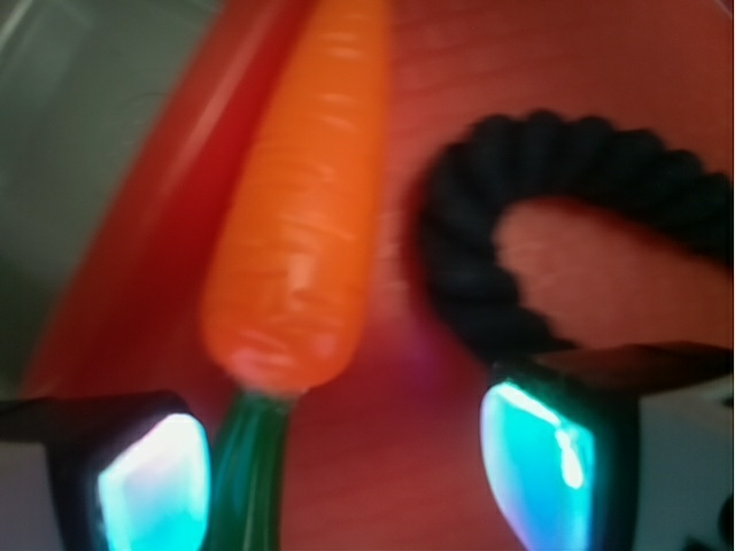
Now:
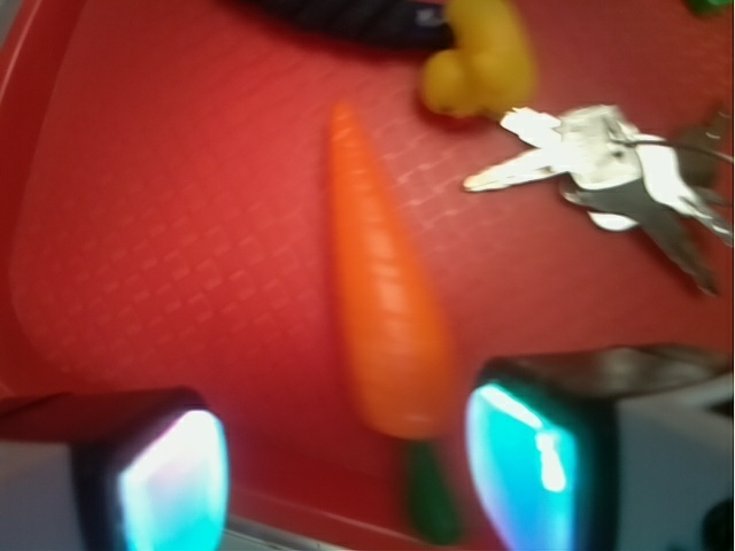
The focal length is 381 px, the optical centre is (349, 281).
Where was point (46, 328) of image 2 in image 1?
out of view
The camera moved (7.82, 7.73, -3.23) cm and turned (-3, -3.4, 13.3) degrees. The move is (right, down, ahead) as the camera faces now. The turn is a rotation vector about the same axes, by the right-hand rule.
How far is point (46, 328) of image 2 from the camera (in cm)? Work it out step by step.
Same point in image 1: out of view, so can't triangulate
Depth by eye ≈ 12.5 cm
